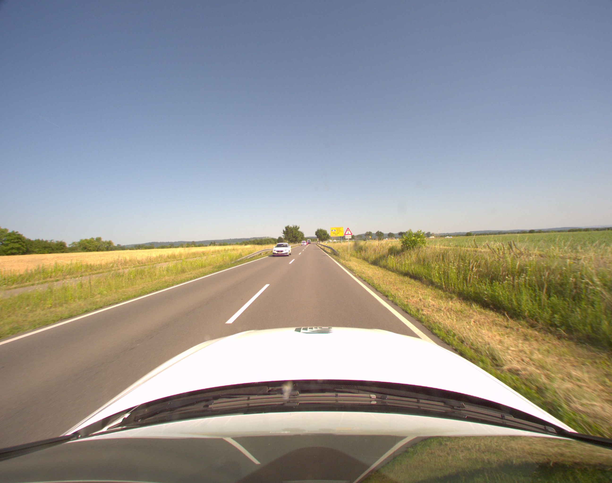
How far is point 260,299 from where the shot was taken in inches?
246

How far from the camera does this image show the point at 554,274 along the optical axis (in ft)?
16.2

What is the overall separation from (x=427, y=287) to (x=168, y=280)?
32.8 feet

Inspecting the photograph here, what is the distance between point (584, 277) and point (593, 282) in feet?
1.07

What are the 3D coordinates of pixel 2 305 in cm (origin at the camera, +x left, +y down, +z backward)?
(846, 178, -629)

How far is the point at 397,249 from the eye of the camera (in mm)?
14921

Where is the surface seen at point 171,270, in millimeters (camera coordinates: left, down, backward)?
(7885, 1691, -13040)

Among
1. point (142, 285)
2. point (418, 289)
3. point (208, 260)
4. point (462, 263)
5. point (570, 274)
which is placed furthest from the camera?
point (208, 260)

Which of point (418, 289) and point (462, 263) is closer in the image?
point (418, 289)

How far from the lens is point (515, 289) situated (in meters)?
5.11

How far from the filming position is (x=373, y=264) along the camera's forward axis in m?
15.3

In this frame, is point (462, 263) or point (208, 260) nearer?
point (462, 263)

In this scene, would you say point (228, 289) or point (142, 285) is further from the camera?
point (142, 285)

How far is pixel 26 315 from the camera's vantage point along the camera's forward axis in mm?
5396

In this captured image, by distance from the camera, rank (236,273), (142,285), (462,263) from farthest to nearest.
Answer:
(236,273) > (142,285) > (462,263)

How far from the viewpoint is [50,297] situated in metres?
7.25

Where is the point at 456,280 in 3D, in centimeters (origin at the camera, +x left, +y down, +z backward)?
(-452, 122, -707)

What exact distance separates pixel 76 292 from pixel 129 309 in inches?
192

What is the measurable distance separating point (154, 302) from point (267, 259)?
49.4ft

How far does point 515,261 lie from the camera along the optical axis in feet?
20.2

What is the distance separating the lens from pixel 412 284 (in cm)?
815

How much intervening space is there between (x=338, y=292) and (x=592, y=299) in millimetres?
5043

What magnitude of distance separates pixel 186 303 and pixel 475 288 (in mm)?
7503
